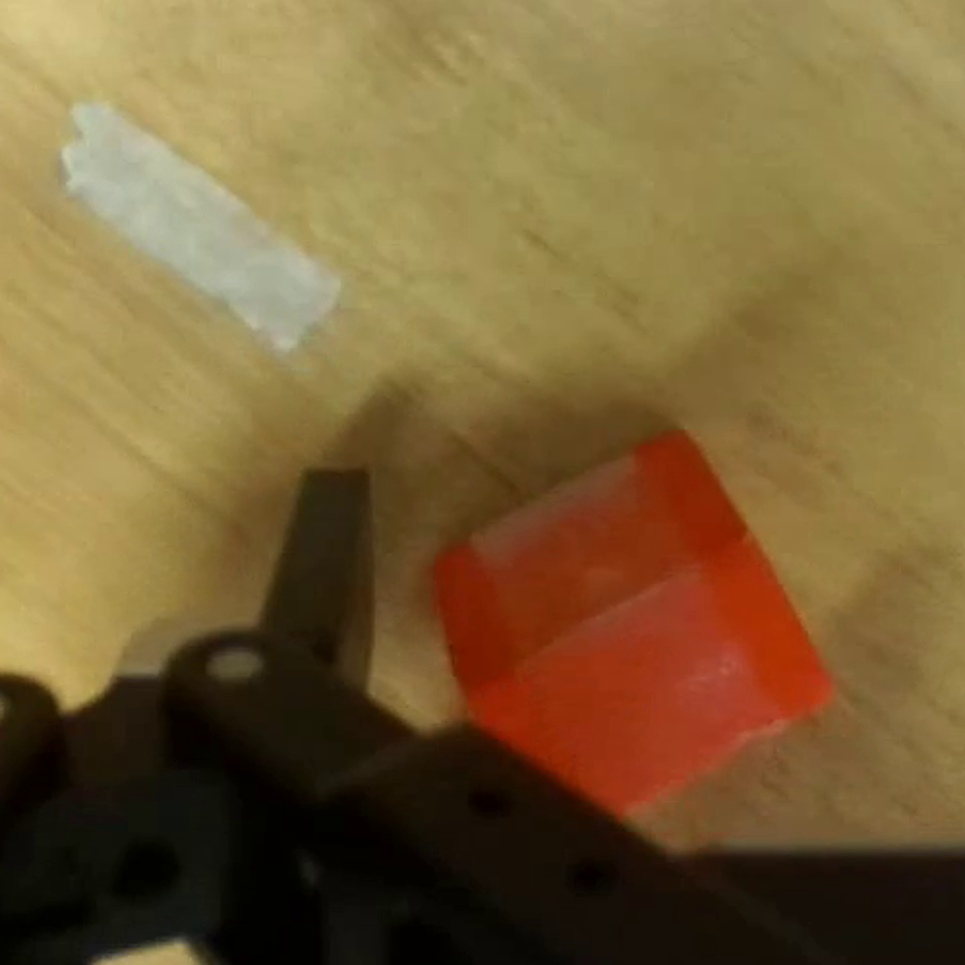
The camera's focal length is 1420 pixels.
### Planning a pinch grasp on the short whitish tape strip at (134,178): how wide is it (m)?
0.013 metres

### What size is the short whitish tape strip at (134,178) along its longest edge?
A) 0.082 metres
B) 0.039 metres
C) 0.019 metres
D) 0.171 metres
B)

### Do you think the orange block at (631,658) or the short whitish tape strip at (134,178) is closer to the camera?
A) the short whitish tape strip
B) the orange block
B)

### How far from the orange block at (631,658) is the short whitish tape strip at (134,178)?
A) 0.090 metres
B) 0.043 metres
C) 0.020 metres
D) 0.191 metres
A)

